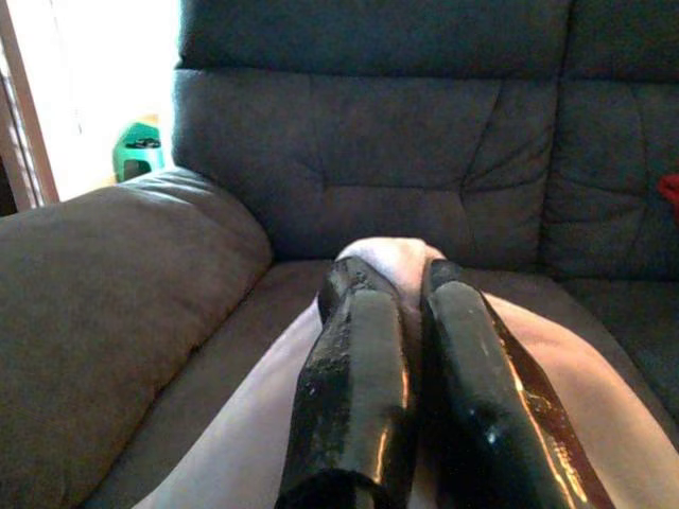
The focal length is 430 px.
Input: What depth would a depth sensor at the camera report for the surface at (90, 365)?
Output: 343mm
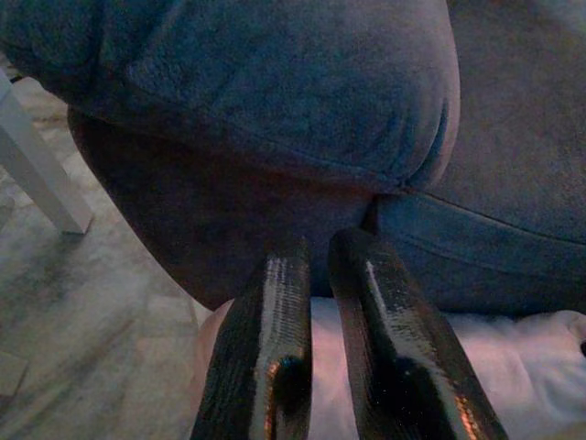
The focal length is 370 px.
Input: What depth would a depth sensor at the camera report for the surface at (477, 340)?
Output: 330mm
